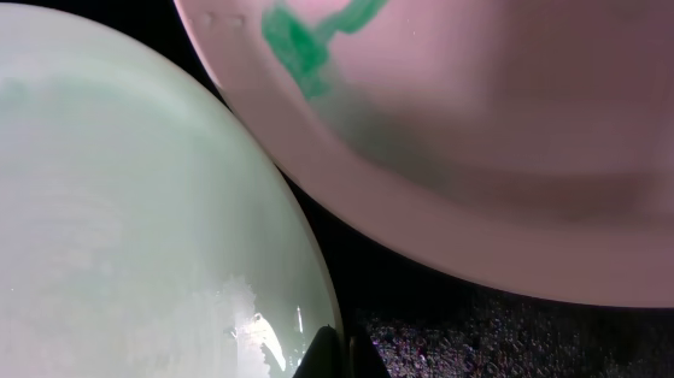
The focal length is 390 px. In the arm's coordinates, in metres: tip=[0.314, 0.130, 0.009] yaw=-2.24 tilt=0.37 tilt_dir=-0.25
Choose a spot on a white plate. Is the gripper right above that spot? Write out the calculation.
White plate: at (144, 305)
Spot straight below the gripper: (348, 321)
Offset right in the image ≈ -0.066 m
Offset up in the image ≈ 0.003 m
Image right, in the arm's axes = (cos(yaw), sin(yaw)) = (cos(-2.24), sin(-2.24)) = (-0.620, -0.784)
Image up, in the arm's axes = (-sin(yaw), cos(yaw)) = (0.784, -0.620)
Move = offset right × image right + offset up × image up = -0.066 × (-0.620, -0.784) + 0.003 × (0.784, -0.620) = (0.043, 0.050) m
Target = tip + move = (0.314, 0.130) + (0.043, 0.050) = (0.357, 0.180) m
Distance to move = √(0.043² + 0.050²) = 0.066 m
Lined up (within 0.02 m)? 0.066 ≥ 0.02, so no
